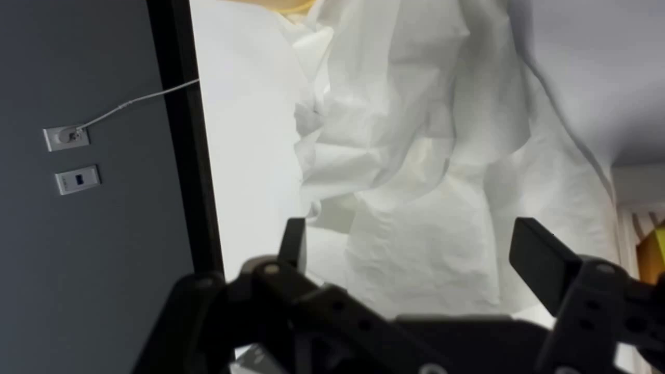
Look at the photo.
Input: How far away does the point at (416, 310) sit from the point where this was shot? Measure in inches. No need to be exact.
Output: 9 inches
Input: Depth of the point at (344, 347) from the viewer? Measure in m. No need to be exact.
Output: 0.08 metres
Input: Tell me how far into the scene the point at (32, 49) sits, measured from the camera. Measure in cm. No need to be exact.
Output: 103 centimetres
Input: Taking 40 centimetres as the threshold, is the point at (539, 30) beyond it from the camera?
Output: no
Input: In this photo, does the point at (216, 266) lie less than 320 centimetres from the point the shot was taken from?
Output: yes
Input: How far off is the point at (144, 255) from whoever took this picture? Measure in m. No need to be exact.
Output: 1.35 metres
